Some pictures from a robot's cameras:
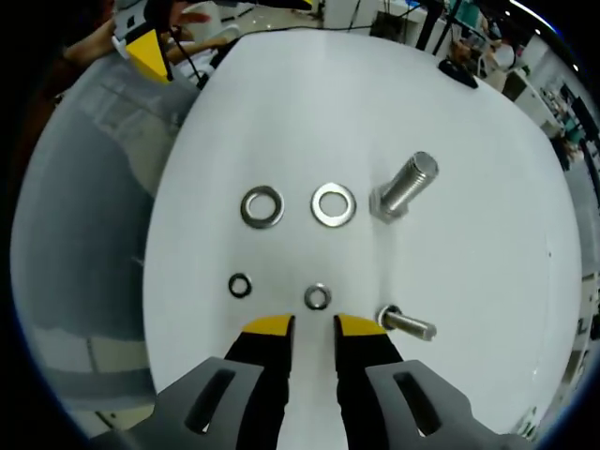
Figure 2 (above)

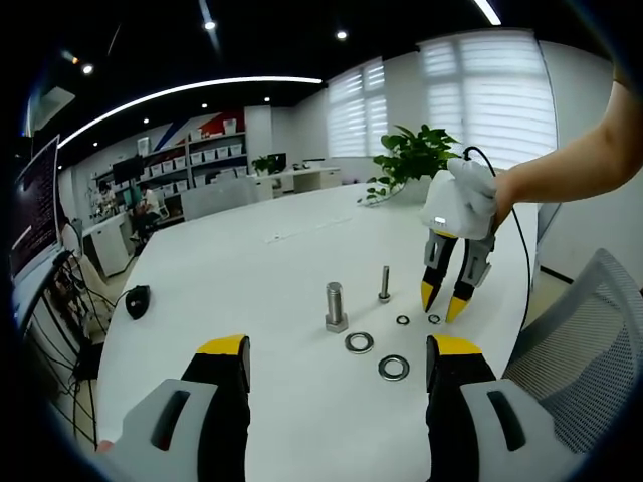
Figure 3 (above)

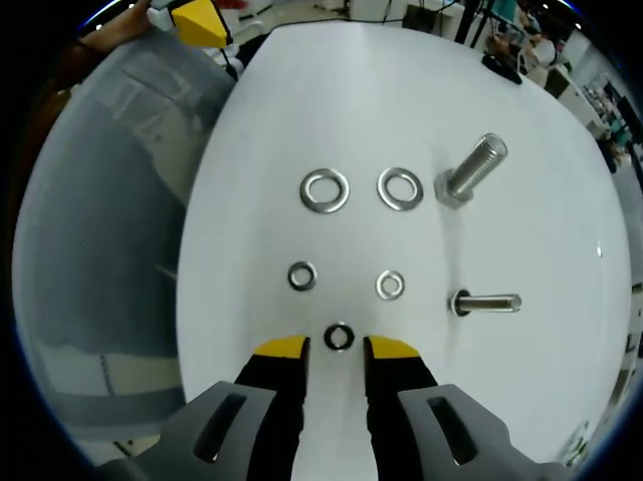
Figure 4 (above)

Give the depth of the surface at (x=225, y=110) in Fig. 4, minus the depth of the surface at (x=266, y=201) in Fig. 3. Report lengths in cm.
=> -88.8
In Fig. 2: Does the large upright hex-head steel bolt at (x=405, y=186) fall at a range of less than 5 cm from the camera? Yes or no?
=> no
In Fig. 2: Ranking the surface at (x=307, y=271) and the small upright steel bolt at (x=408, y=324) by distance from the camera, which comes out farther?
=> surface at (x=307, y=271)
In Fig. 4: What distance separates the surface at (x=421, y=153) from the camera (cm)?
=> 15.3
